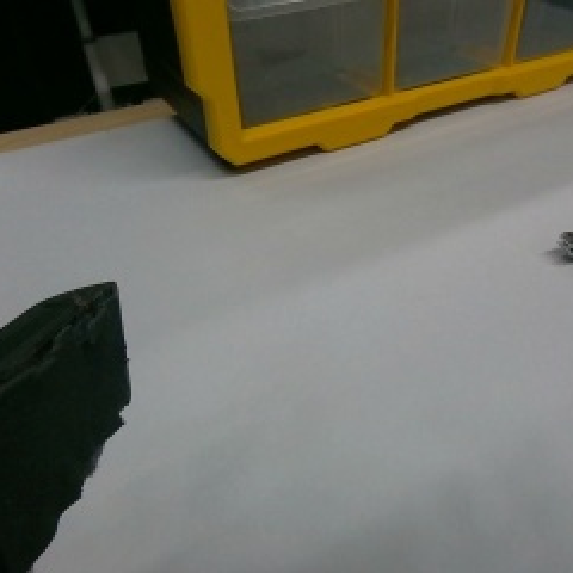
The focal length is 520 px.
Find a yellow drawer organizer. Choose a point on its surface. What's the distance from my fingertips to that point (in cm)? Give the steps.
Where the fingertips would meet: pixel (376, 321), depth ~ 11.4 cm
Yellow drawer organizer: pixel (285, 75), depth ~ 33.1 cm
Ahead = object depth - fingertip depth = 33.1 - 11.4 = 21.7 cm
Right of the fingertips ~ -3.9 cm
Down from the fingertips ~ -14.3 cm
Distance = sqrt(ahead**2 + right**2 + down**2) = sqrt(21.7**2 + (-3.9)**2 + (-14.3)**2) = 26.3 cm
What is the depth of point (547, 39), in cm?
43.4
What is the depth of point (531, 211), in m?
0.300
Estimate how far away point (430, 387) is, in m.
0.202
